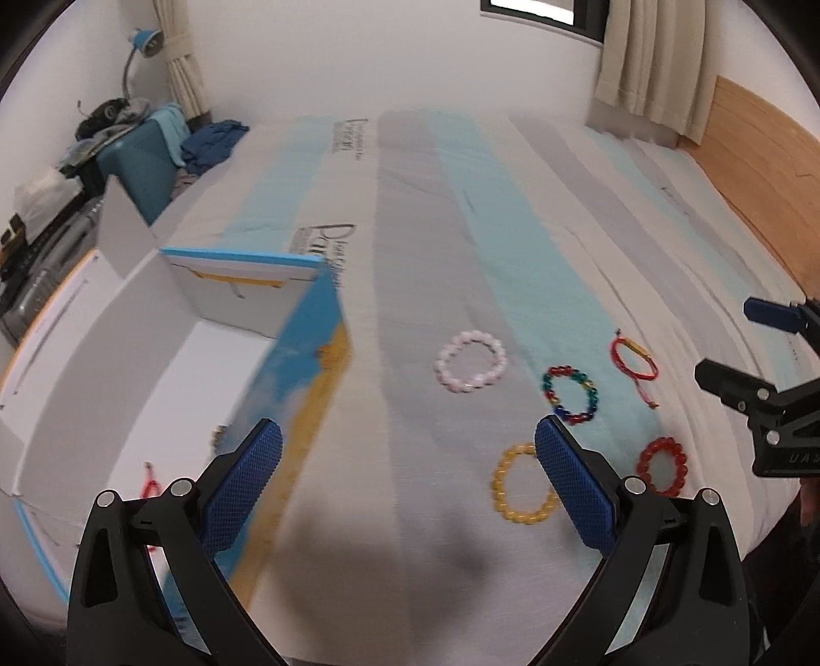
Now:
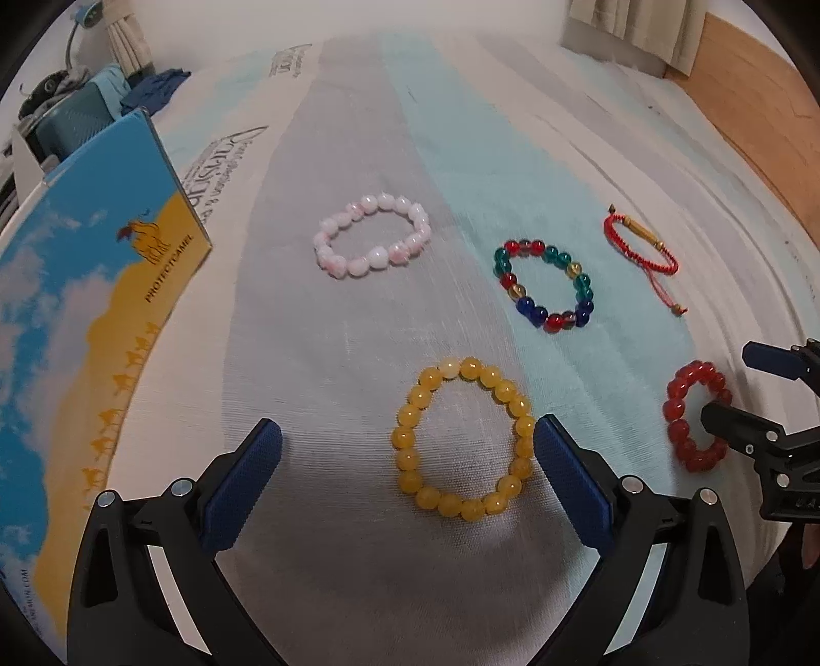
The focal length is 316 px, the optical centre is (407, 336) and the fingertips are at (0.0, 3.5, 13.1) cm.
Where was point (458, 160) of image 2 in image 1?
[517, 291]
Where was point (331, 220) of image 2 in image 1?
[445, 350]
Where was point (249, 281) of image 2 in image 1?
[393, 388]
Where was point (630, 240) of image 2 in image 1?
[627, 357]
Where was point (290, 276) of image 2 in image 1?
[423, 388]
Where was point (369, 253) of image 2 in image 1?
[473, 377]
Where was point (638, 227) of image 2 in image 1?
[634, 345]
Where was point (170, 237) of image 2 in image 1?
[335, 351]
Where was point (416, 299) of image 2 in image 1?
[500, 407]
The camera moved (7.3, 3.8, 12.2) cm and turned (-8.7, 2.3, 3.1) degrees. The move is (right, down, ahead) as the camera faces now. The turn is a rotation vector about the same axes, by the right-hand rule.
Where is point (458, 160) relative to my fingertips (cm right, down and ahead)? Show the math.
Same point in image 1: (517, 291)
Lens distortion: too large to triangulate
Depth by eye ≈ 25.0 cm
Right of the camera ≈ 4.7 cm
Down from the camera ≈ -15.9 cm
Offset = (right, down, depth) - fingertips = (4.7, -15.9, 25.0) - (0.0, 3.5, 13.1) = (4.7, -19.4, 11.9) cm
Would closing now pinch that exact spot? no
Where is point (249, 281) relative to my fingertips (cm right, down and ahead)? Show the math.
Same point in image 1: (393, 388)
Lens distortion: too large to triangulate
Depth by eye ≈ 17.4 cm
Right of the camera ≈ -9.6 cm
Down from the camera ≈ -3.4 cm
Offset = (right, down, depth) - fingertips = (-9.6, -3.4, 17.4) - (0.0, 3.5, 13.1) = (-9.6, -6.9, 4.3) cm
Would closing now pinch that exact spot? no
